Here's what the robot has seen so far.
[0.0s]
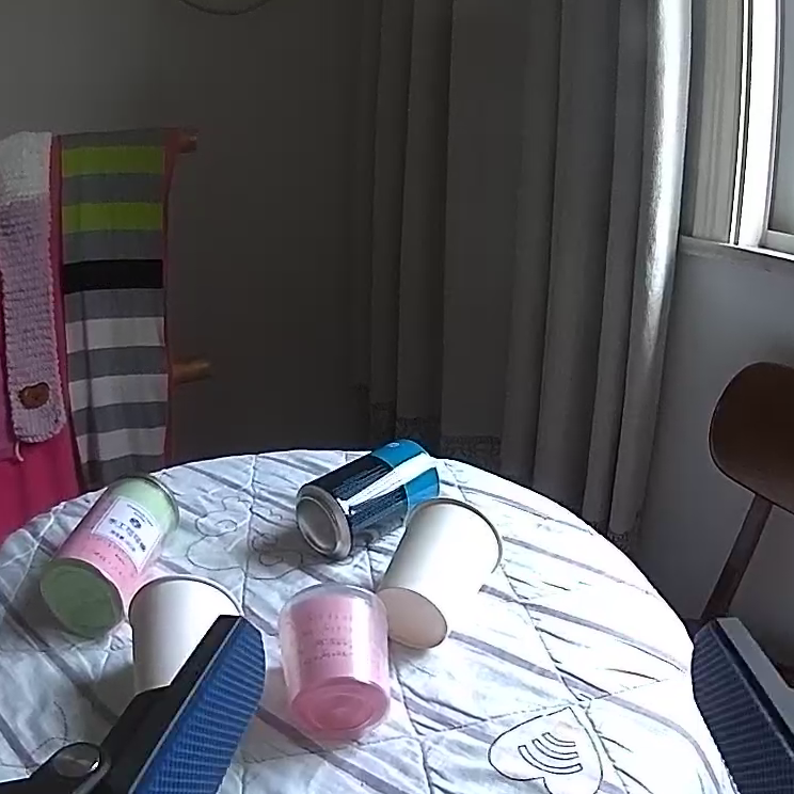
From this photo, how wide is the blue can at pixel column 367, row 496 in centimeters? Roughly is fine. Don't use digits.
Six centimetres.
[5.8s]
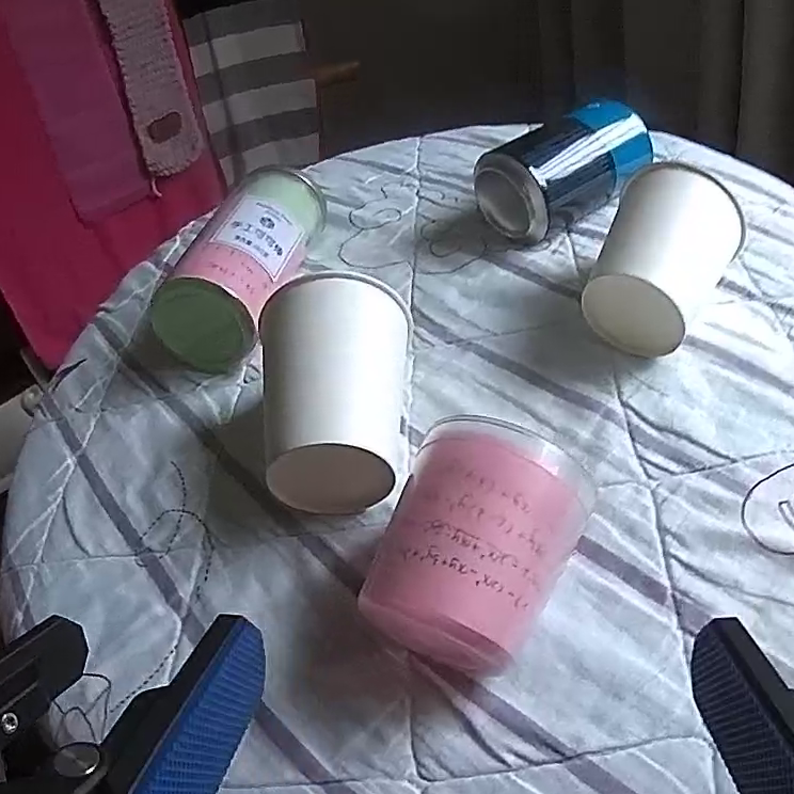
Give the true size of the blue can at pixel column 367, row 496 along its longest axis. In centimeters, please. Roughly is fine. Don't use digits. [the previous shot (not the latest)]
Twelve centimetres.
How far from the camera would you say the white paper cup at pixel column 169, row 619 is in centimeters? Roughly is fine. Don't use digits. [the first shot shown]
Thirty-three centimetres.
